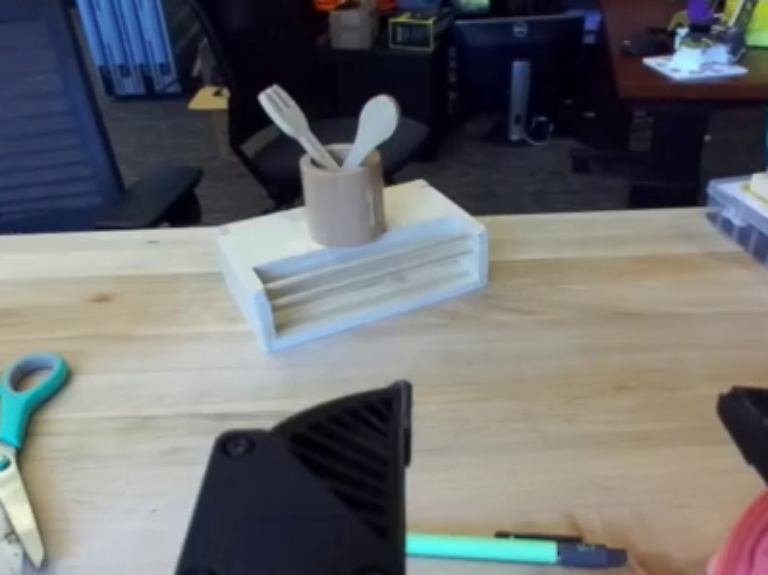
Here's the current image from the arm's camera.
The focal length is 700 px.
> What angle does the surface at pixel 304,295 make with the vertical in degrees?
4
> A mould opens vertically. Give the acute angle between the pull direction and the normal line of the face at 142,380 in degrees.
0
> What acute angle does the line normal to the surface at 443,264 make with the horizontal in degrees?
16
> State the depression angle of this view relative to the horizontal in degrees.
31
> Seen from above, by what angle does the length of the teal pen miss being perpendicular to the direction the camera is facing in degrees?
7
